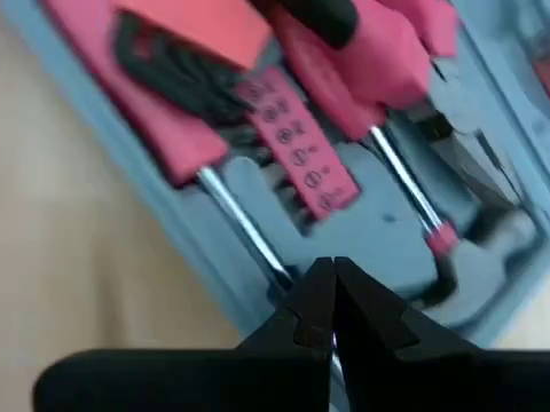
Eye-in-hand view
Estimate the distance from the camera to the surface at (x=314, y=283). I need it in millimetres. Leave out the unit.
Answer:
85
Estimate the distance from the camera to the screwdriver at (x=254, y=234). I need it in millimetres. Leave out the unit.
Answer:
107
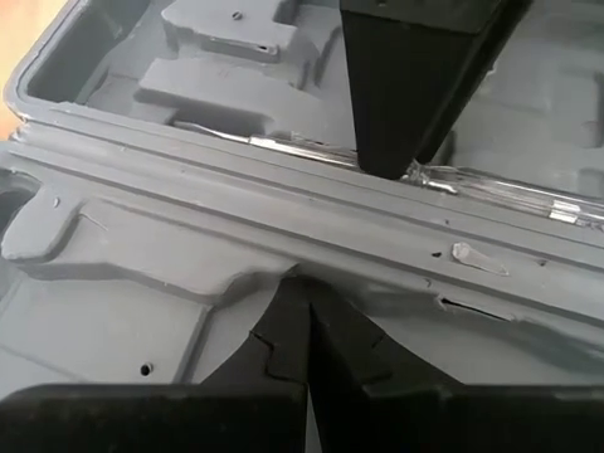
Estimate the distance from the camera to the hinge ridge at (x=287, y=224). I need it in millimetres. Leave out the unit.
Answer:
95
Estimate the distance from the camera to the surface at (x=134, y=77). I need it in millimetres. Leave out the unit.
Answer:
125
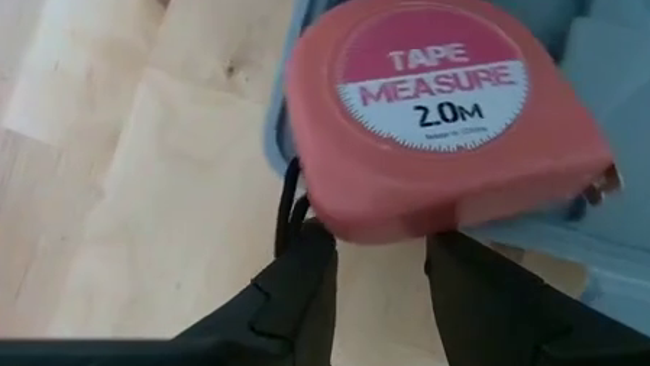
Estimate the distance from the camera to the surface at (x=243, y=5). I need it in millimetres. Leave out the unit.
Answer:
150
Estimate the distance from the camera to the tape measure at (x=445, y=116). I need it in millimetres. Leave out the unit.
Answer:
85
